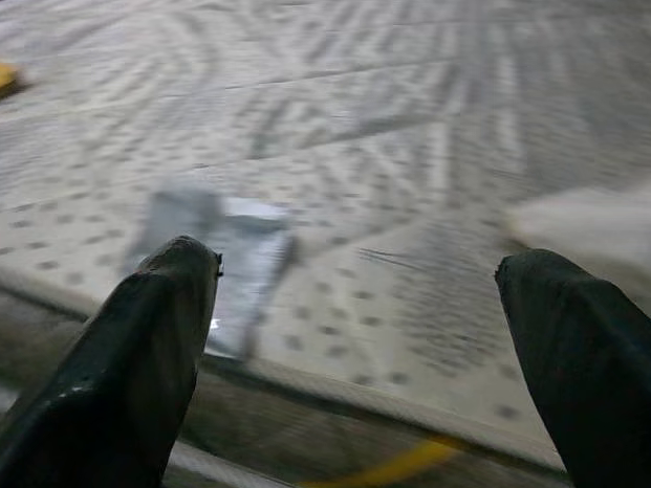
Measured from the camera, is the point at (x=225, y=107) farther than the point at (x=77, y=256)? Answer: Yes
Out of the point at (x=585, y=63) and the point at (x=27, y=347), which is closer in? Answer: The point at (x=27, y=347)
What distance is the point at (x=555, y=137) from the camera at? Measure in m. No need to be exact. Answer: 0.38 metres
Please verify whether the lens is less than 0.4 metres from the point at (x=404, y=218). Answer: Yes
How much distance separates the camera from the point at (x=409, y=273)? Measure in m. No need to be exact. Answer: 0.24 metres
